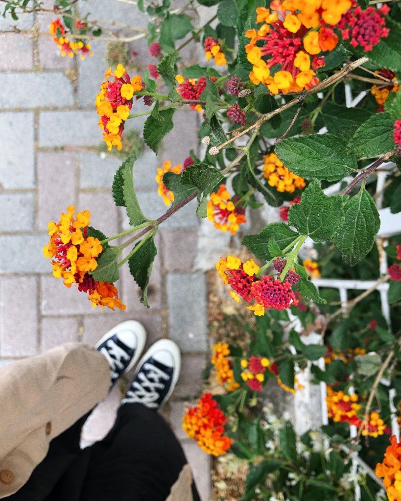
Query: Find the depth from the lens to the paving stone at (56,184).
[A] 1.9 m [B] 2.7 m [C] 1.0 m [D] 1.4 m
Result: D
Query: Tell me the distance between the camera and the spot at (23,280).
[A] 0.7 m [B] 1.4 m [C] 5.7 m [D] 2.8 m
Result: B
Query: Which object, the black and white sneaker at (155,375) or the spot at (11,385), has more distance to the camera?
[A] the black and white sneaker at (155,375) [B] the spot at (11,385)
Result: A
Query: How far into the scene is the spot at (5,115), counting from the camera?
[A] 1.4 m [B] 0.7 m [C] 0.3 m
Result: A
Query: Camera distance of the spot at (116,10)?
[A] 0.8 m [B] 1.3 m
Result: B
